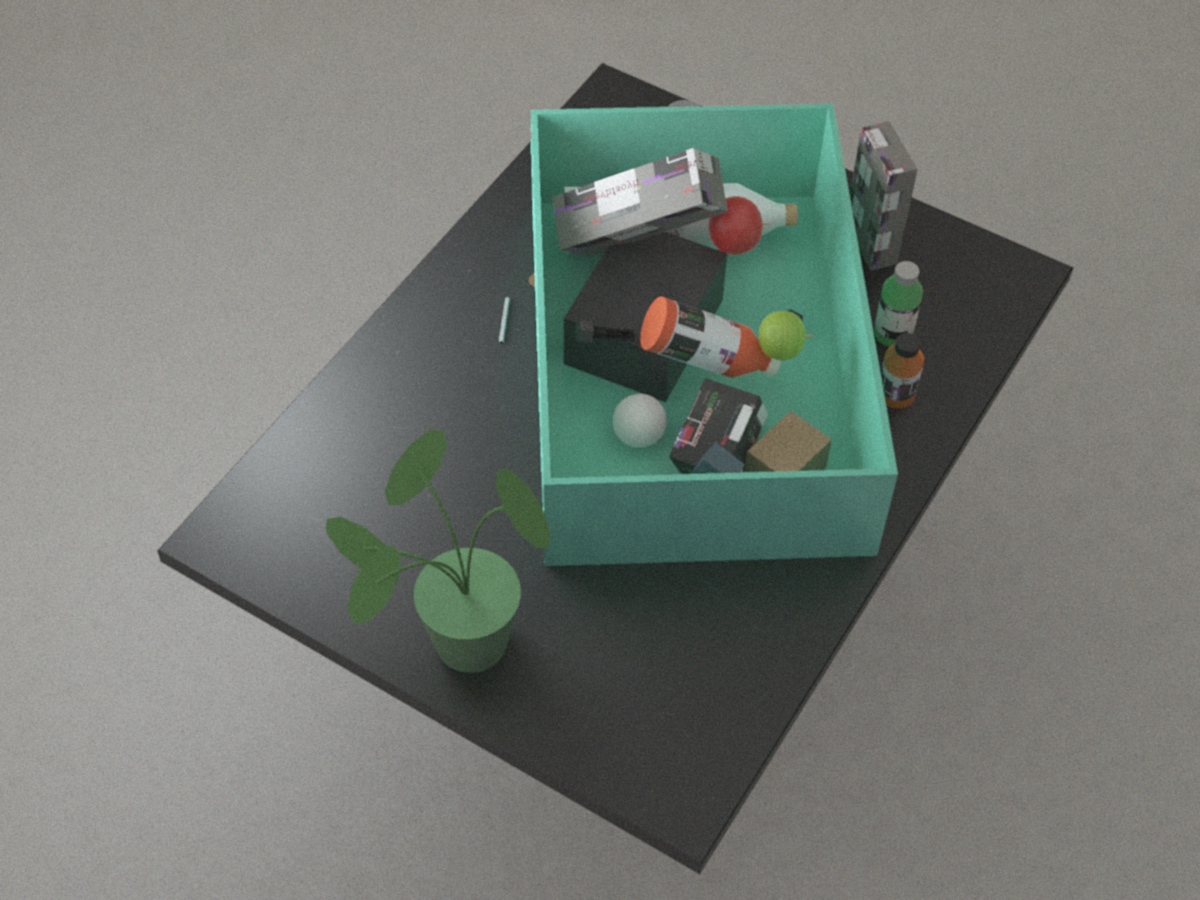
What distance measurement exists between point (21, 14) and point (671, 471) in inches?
84.21

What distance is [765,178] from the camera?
2503 millimetres

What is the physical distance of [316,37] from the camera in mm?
3688

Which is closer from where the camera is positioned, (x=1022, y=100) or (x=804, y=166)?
(x=804, y=166)

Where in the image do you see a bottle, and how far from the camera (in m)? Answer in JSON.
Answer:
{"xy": [902, 371], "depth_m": 2.267}

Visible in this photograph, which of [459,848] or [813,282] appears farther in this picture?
[459,848]

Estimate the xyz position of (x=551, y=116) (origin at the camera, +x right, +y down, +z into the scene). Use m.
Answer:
(-0.064, -0.438, 2.391)

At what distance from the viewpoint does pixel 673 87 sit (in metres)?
3.617

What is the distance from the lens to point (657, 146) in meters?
2.445

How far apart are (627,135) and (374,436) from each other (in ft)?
1.746

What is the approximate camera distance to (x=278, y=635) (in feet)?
9.419

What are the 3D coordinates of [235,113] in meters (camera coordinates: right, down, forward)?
(-0.712, -0.657, 3.556)

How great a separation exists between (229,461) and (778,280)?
43.01 inches

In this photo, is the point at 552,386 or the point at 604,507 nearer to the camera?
the point at 604,507

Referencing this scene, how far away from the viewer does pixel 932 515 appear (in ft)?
9.918

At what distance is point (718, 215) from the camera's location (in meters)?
2.323

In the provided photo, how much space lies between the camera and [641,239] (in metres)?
2.348

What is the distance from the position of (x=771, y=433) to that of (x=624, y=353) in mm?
213
